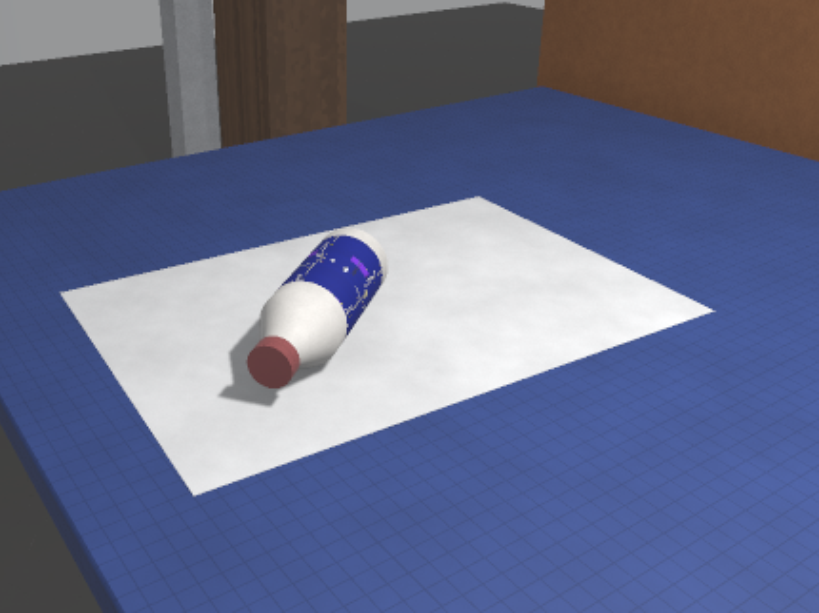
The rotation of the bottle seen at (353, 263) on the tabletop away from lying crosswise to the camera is 75 deg.
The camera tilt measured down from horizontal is 28 deg.
